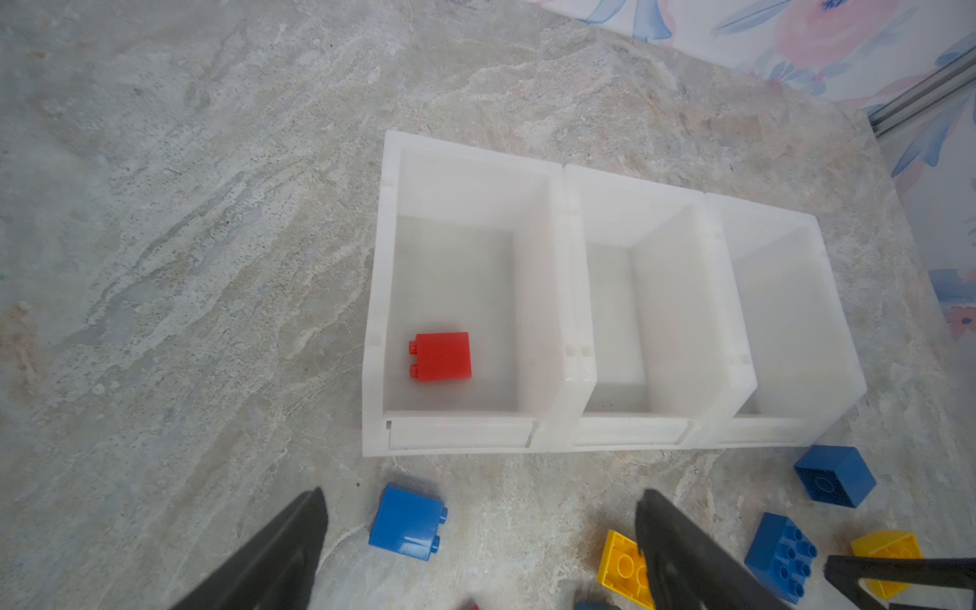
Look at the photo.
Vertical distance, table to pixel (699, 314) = 0.061 metres.
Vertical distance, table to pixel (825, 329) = 0.064 metres.
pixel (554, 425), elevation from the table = 0.052 metres.
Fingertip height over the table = 0.154 metres.
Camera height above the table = 0.256 metres.
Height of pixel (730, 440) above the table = 0.036 metres.
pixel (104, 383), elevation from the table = 0.000 metres.
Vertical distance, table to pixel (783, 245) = 0.053 metres.
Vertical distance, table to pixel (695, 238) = 0.072 metres.
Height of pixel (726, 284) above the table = 0.079 metres.
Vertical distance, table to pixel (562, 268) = 0.077 metres.
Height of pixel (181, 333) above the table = 0.000 metres.
